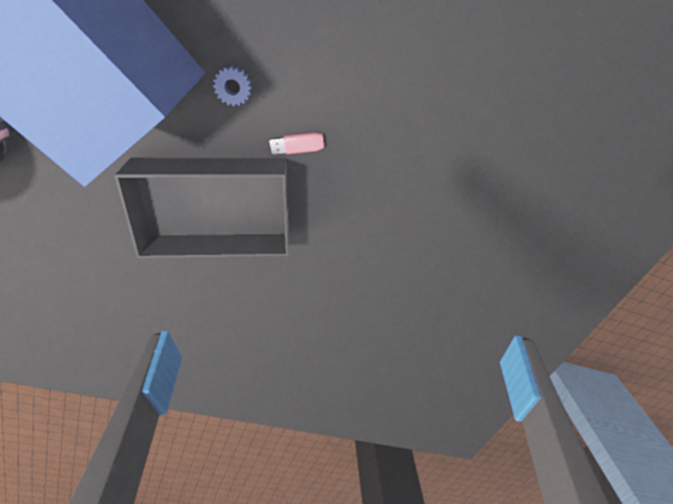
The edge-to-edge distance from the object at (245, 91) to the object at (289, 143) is 3.5cm.
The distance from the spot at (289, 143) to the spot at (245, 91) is 5.2cm.
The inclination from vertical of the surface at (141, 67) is 0 deg.
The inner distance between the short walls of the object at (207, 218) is 12.5cm.
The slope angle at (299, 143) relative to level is 2 deg.
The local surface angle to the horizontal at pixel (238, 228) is 1 deg.
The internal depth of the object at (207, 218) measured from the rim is 3.4cm.
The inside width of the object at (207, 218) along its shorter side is 7.2cm.
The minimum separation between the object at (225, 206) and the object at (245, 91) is 4.5cm.
